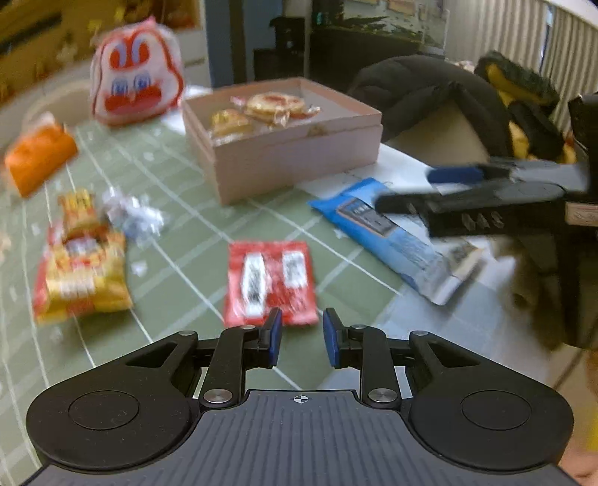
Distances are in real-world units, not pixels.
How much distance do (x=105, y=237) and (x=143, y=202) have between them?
7.0 centimetres

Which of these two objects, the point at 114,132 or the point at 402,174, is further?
the point at 114,132

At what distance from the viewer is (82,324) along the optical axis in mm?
166

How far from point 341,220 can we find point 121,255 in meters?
0.197

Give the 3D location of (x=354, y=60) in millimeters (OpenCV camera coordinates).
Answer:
(405, -1382, 1707)

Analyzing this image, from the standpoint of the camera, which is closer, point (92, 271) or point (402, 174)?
point (92, 271)

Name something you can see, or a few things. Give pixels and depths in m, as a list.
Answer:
- desk [179,209]: 0.264 m
- red packet [270,282]: 0.187 m
- box [284,150]: 0.262 m
- yellow packets [80,269]: 0.168 m

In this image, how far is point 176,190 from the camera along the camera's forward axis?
0.944 ft

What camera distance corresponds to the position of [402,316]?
184mm

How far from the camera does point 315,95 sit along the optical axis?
0.389 meters

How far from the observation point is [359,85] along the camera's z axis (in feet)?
2.003

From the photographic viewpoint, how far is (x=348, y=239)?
237 millimetres

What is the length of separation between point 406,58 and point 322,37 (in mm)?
1648

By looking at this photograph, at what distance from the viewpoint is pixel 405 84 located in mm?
549

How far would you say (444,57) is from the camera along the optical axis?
1522mm

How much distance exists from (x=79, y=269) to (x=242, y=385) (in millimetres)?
187

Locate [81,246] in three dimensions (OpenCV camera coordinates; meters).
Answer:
(-0.193, 0.000, 0.193)

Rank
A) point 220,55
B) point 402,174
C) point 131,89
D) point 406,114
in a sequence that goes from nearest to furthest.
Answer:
point 402,174, point 131,89, point 406,114, point 220,55
